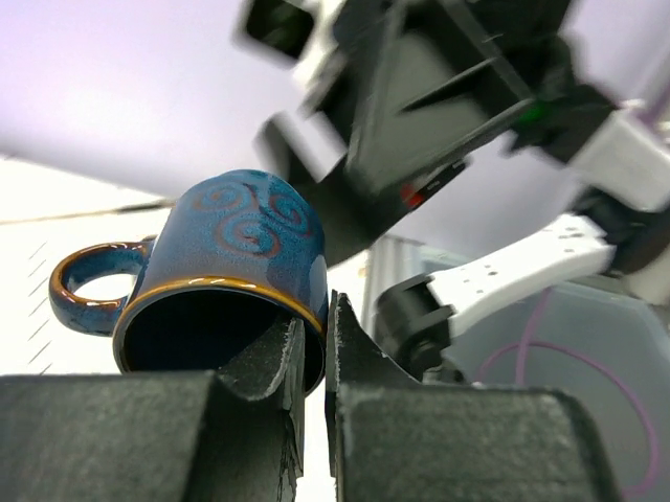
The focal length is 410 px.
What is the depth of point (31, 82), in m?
0.65
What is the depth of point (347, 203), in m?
0.24
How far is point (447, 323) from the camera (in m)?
0.43
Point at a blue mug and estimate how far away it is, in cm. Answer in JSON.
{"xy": [236, 260], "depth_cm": 11.6}
